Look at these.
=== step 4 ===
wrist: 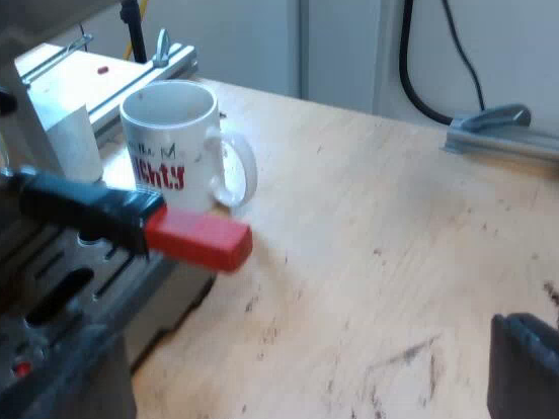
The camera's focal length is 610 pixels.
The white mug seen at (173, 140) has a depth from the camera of twenty inches.
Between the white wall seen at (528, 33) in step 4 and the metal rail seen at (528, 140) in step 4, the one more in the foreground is the metal rail.
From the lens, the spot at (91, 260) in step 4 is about seventeen inches away.
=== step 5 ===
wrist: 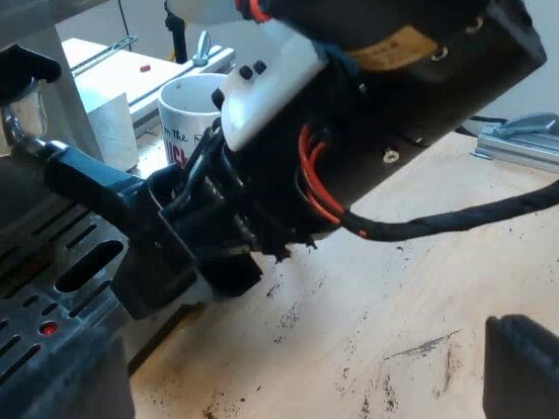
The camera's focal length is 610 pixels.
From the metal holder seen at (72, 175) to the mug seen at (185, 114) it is eight inches.
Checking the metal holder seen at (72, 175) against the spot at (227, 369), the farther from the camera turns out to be the spot at (227, 369).
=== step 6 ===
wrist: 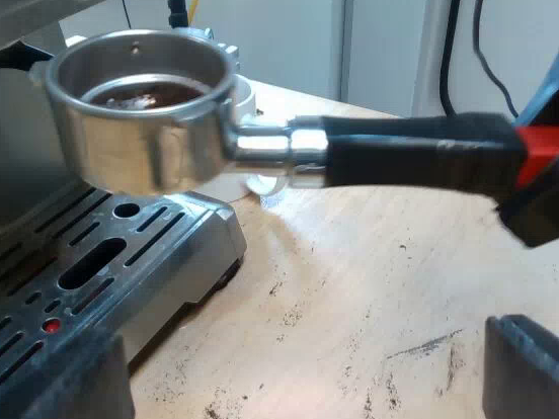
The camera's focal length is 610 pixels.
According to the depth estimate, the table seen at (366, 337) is seventeen inches from the camera.
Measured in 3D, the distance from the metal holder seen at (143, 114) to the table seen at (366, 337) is eleven inches.
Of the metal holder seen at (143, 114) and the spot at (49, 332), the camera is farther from the spot at (49, 332).
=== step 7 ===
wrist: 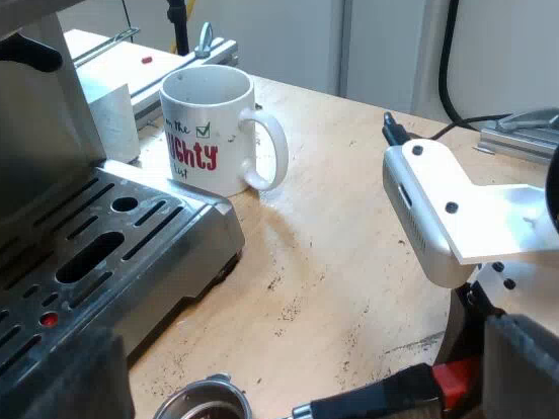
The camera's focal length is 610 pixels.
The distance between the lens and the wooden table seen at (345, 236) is twenty inches.
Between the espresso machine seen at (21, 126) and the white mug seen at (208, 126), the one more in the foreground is the espresso machine.
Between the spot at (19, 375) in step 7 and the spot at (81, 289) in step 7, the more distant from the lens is the spot at (81, 289) in step 7.
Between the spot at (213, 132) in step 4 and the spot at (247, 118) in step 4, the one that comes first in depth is the spot at (213, 132) in step 4.
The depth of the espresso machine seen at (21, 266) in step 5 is sixteen inches.
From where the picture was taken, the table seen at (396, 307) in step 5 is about eighteen inches away.
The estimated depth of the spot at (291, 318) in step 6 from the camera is eighteen inches.
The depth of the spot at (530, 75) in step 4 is fifty-two inches.
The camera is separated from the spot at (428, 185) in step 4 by twenty-three inches.
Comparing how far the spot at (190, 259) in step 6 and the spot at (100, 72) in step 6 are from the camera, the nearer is the spot at (100, 72) in step 6.
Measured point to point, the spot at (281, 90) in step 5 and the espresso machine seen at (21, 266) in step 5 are ten inches apart.
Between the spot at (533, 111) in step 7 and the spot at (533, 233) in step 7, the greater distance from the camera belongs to the spot at (533, 111) in step 7.
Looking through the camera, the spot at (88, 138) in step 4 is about twenty-three inches away.
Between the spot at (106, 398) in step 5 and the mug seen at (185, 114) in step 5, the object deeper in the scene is the mug seen at (185, 114) in step 5.
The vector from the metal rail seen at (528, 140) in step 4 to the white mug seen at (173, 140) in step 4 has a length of fourteen inches.
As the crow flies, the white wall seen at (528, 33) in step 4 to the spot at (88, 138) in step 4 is forty inches.
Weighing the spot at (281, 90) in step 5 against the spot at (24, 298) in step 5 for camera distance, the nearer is the spot at (281, 90) in step 5.
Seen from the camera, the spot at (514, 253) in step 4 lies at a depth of twenty inches.
